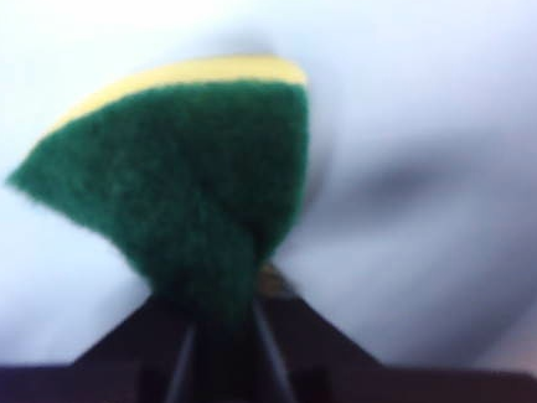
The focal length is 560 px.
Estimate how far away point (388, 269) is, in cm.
15.8
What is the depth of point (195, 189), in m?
0.115
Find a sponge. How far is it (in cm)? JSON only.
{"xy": [181, 159], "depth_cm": 11.8}
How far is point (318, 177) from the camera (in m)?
0.147
